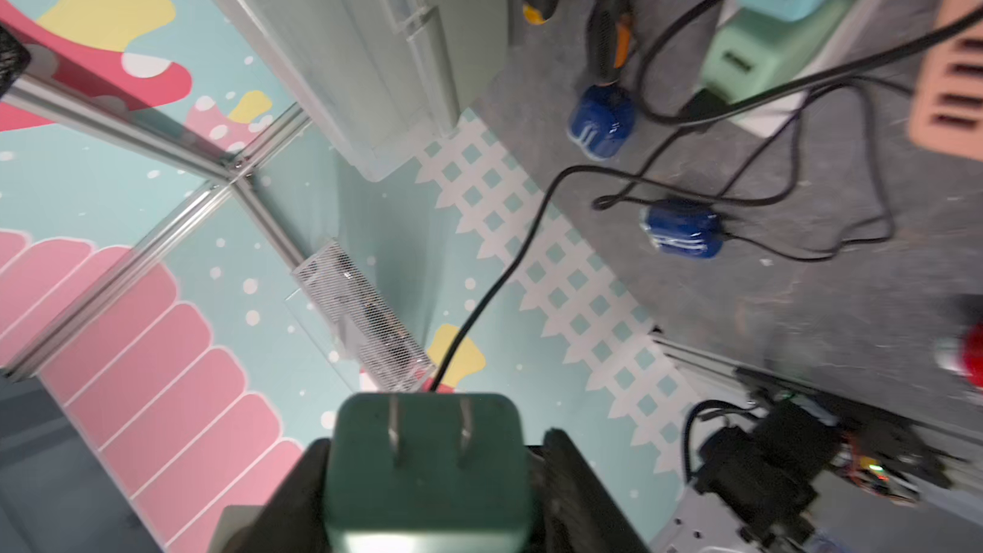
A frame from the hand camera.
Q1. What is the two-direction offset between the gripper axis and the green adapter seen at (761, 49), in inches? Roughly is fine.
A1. right 5 in, up 3 in

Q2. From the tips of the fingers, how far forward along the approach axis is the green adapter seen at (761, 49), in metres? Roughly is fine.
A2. 0.10 m

